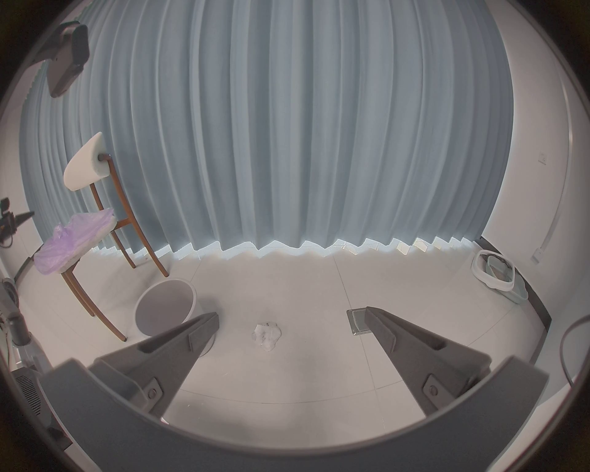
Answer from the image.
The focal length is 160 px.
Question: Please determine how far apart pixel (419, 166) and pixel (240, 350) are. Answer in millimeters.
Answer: Straight line: 1139 millimeters.

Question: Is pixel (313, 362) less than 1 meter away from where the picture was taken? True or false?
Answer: true

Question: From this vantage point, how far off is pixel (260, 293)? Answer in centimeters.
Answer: That's 70.6 centimeters.

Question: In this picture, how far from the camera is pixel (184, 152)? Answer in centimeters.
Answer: Roughly 62.5 centimeters.

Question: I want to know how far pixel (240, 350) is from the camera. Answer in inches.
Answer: Maybe 19.0 inches.

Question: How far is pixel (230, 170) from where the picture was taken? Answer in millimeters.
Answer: Pixel (230, 170) sits about 718 millimeters away.

